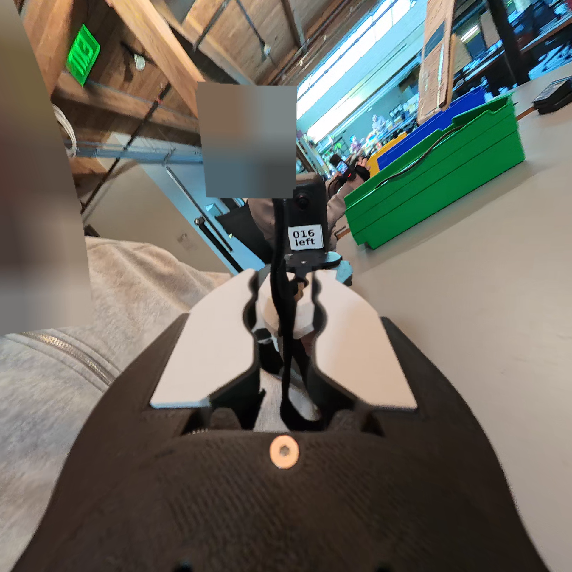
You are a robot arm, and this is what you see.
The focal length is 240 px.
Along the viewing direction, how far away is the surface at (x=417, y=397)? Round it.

~7 centimetres

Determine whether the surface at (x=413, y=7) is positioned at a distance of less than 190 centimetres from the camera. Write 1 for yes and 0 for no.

0

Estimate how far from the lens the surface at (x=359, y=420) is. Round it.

~6 centimetres

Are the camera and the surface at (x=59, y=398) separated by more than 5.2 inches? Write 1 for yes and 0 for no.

1

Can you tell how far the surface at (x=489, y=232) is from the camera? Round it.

~29 centimetres

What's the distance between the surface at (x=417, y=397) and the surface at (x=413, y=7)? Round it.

~731 centimetres

